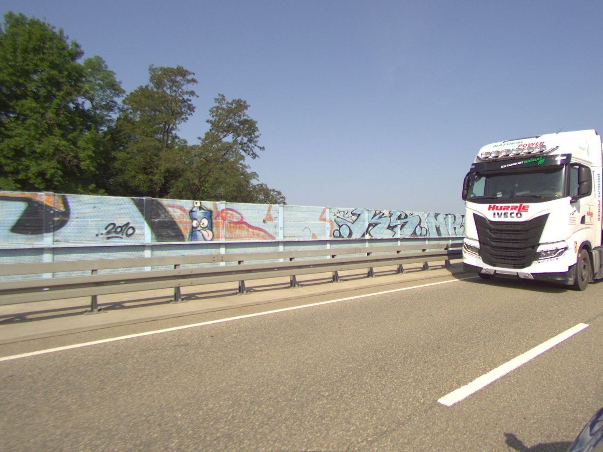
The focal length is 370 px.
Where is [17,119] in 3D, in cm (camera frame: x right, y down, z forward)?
(-2117, -763, 2855)

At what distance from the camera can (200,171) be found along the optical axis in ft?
106

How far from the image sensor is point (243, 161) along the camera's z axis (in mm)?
29321

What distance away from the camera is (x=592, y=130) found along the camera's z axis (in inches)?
366

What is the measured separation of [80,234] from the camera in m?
8.43

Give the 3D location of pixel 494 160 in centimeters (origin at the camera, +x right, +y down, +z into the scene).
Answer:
(505, -165, 961)

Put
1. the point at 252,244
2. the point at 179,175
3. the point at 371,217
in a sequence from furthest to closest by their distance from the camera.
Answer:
the point at 179,175
the point at 371,217
the point at 252,244

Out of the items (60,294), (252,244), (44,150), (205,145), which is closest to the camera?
(60,294)

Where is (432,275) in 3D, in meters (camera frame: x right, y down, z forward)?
(3.72, 1.35, 10.53)

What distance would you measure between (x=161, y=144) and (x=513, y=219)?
104 ft

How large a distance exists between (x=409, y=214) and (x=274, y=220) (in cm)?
693

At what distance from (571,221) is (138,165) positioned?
99.2ft

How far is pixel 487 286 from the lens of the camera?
29.6 ft

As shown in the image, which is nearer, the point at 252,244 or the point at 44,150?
the point at 252,244

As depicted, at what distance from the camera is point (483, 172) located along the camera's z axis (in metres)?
9.93

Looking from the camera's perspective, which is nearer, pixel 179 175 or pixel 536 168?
pixel 536 168

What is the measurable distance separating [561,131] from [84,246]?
1187 cm

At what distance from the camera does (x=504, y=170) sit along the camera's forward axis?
31.4 feet

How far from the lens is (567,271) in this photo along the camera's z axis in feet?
26.6

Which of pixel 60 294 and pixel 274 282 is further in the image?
pixel 274 282

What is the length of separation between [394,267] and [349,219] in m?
2.42

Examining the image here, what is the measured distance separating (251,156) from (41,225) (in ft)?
98.3

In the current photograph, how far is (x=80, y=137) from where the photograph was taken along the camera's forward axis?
25.7 m
